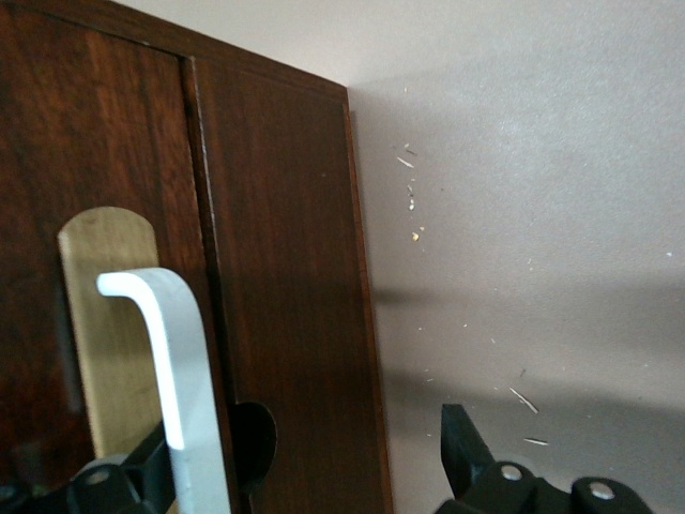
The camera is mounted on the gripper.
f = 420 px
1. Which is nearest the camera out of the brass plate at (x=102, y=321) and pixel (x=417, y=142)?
The brass plate at (x=102, y=321).
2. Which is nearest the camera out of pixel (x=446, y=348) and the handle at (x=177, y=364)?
The handle at (x=177, y=364).
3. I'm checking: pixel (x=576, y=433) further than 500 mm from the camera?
No.
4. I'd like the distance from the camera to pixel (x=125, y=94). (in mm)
About 140 mm.
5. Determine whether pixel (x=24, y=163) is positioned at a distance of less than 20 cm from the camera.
Yes.
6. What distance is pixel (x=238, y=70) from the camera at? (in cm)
About 18.0 cm.
